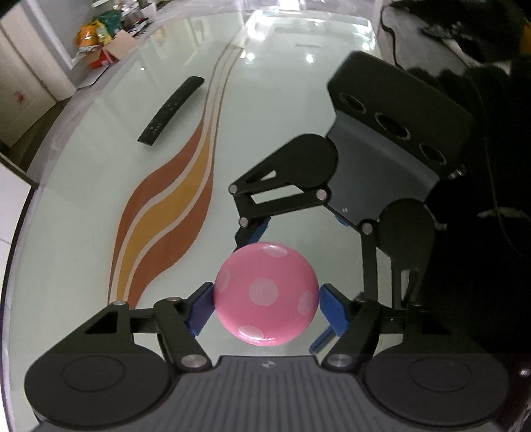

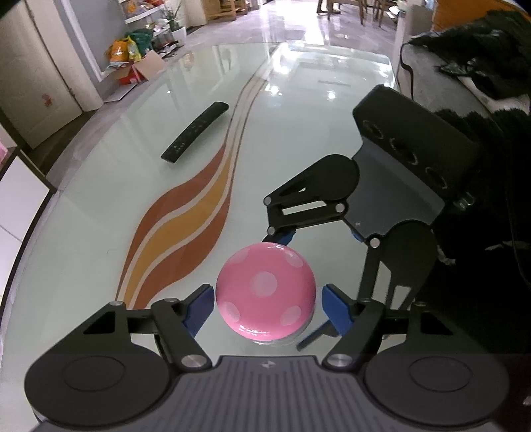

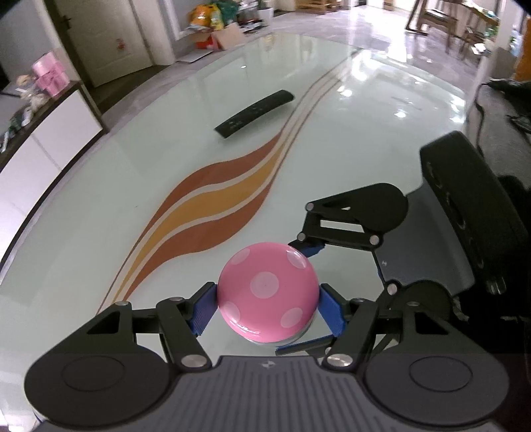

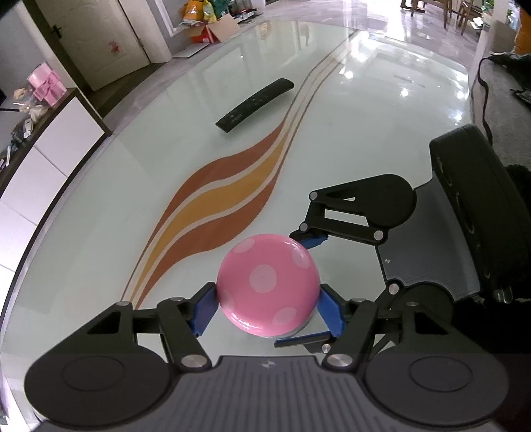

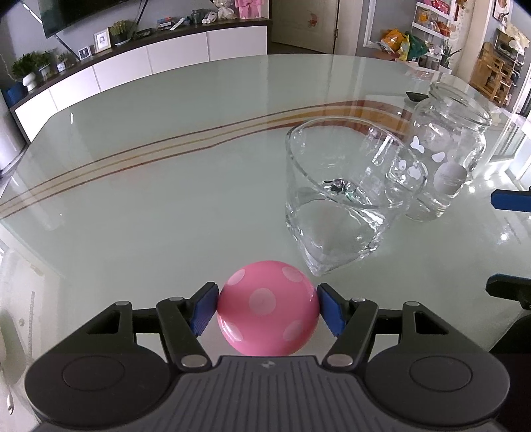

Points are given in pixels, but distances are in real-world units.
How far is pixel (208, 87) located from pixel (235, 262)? 34.4 cm
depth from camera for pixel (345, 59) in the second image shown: 55.3 cm
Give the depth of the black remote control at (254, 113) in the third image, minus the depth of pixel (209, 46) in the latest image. -76.7 cm
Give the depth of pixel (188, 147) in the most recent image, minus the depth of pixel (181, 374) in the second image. 22.4 cm
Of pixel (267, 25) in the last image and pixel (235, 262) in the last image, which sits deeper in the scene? pixel (267, 25) in the last image
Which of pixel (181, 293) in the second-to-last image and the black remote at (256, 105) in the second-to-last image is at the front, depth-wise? pixel (181, 293) in the second-to-last image
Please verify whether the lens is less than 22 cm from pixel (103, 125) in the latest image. no
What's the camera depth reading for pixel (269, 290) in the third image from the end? 12.5 cm
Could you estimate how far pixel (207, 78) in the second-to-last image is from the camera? 50.2 cm
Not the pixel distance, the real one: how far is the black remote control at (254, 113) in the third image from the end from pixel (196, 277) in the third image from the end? 29.3 cm
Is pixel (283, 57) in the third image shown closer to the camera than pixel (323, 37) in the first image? no
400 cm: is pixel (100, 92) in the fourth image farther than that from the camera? no
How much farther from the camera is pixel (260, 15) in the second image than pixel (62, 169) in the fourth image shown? 148.5 cm
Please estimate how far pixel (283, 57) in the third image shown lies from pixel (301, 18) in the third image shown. 270.1 cm
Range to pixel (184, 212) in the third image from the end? 34.1 cm
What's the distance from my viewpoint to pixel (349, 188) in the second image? 18.8 cm
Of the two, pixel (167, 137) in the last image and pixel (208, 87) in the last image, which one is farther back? pixel (208, 87) in the last image
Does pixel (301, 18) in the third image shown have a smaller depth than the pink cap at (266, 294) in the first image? no
